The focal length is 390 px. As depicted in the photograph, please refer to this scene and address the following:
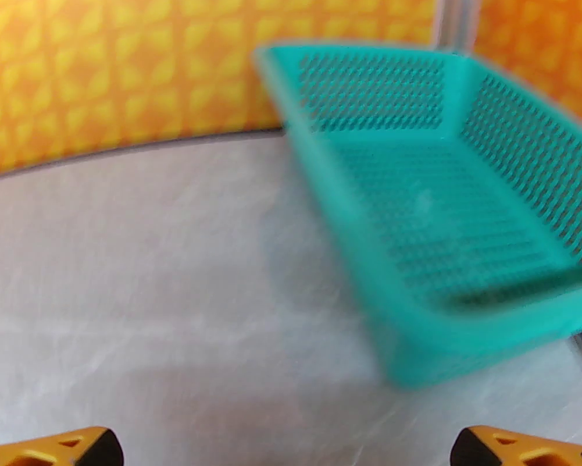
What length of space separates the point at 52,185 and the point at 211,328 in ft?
0.845

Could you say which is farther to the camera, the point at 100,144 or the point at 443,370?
the point at 100,144

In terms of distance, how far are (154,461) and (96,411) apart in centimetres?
4.5

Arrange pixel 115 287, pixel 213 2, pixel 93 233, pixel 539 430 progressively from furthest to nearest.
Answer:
pixel 213 2 > pixel 93 233 > pixel 115 287 > pixel 539 430

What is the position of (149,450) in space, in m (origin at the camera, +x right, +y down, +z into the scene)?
(-0.070, 0.108, 0.162)

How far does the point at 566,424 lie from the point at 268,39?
1.409 feet

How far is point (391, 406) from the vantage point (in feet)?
0.613

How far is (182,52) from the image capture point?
368 mm

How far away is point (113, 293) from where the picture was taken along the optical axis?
0.792ft

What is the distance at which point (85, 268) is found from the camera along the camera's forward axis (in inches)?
10.11

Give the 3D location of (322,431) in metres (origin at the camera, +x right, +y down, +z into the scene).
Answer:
(0.017, 0.099, 0.177)

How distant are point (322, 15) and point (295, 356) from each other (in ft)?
1.142

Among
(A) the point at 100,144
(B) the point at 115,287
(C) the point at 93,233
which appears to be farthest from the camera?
(A) the point at 100,144

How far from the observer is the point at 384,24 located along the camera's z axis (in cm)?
39.0

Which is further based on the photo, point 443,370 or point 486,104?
point 486,104

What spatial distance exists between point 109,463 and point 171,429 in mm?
107

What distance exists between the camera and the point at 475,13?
0.351 m

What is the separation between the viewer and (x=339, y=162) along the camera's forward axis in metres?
0.369

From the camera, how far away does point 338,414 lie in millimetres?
184

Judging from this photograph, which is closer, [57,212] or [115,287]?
[115,287]

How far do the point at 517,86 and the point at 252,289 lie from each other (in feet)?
0.969

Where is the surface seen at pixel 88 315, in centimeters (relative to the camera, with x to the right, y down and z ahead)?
(-13.2, 5.2, 22.5)

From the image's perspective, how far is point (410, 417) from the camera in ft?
0.594
